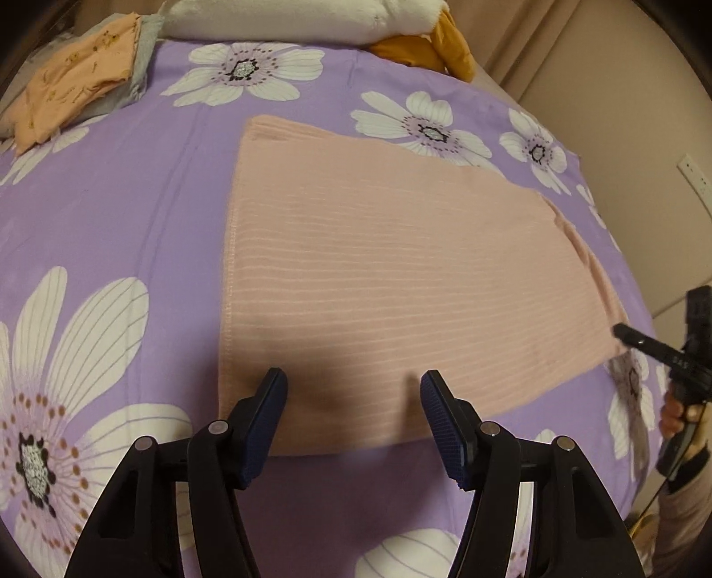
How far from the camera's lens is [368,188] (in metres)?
0.203

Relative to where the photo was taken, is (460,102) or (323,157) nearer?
(323,157)

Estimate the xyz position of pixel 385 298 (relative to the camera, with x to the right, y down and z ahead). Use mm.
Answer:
(18, -4, 156)

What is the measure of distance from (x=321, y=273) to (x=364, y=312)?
0.033 m

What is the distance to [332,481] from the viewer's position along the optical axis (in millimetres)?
105

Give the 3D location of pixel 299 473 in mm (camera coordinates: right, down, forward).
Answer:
(-24, 74, 103)

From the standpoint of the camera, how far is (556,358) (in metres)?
0.176

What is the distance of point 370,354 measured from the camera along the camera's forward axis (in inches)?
5.40

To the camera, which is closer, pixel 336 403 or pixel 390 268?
pixel 336 403

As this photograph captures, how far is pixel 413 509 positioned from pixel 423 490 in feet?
0.037

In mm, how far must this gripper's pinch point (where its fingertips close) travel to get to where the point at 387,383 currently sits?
17

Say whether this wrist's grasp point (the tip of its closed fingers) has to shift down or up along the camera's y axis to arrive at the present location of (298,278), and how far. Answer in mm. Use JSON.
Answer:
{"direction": "up", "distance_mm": 49}

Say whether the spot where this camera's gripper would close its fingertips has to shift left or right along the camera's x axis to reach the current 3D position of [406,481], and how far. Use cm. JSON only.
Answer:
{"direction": "right", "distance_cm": 2.6}

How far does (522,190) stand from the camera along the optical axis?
0.293 m

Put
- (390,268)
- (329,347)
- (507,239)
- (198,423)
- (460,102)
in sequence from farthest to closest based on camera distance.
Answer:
(460,102) → (507,239) → (390,268) → (329,347) → (198,423)

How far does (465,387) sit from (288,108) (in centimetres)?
33.3

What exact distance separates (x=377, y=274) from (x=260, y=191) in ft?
0.316

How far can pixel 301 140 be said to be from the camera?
20.7 cm

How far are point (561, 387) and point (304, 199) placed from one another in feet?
0.815

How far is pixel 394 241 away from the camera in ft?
0.593

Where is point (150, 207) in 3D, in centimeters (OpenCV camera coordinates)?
(-14.4, -6.9, 14.5)

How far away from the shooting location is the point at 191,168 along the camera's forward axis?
17.2cm

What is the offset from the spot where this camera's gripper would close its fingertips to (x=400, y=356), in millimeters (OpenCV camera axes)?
(24, -8, 10)

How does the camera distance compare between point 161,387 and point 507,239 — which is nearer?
point 161,387

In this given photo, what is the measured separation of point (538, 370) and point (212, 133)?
1.143ft

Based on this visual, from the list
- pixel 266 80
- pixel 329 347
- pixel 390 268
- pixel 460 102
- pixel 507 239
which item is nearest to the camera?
pixel 329 347

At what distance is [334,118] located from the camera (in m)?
0.265
